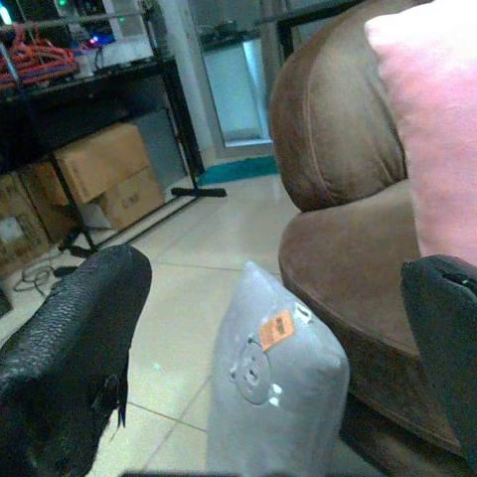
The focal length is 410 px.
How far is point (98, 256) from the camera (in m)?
0.089
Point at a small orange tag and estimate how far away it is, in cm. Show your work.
Position in the image: (278, 328)
Edge pixels: (260, 339), (292, 320)
Span in the image = sqrt((292 - 260)**2 + (339 - 320)**2) = 37 px
Real span ~ 4.6 cm
Depth = focal length * real span / span in the image = 410 * 4.6 / 37 = 51.0 cm
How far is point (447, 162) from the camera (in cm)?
32.2
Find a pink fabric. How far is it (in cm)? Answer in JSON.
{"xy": [468, 65], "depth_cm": 31.2}
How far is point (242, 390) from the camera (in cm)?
51.0
